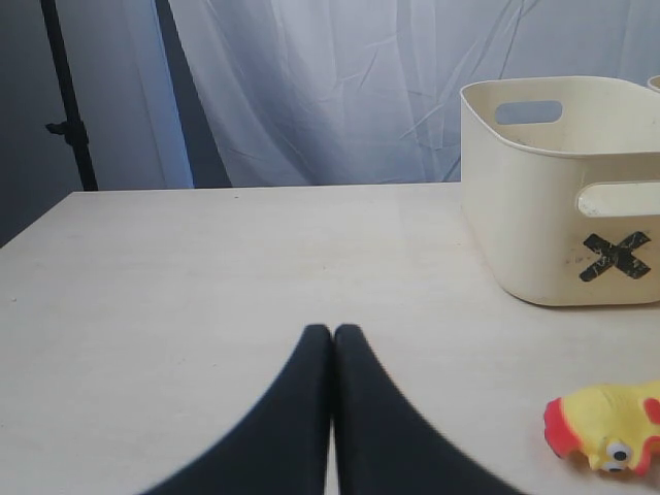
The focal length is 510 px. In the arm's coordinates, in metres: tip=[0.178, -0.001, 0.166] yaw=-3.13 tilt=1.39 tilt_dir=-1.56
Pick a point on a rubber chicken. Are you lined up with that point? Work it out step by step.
Rubber chicken: pixel (608, 423)
Going straight down, the gripper lands: below the picture
Offset right in the picture: about 0.151 m
Offset up in the picture: about 0.104 m
Picture right, in the arm's axes = (cos(yaw), sin(yaw)) = (cos(-3.13), sin(-3.13)) = (-1.000, -0.012)
Picture up, in the arm's axes = (-sin(yaw), cos(yaw)) = (0.012, -1.000)
Move = offset right * picture right + offset up * picture up = 0.151 * (-1.000, -0.012) + 0.104 * (0.012, -1.000) = (-0.150, -0.106) m
Goal = tip + move = (0.178, -0.001) + (-0.150, -0.106) = (0.028, -0.107) m
Distance to move = sqrt((-0.150)^2 + (-0.106)^2) = 0.184 m
Lined up (within 0.02 m)? 0.184 >= 0.02, so no
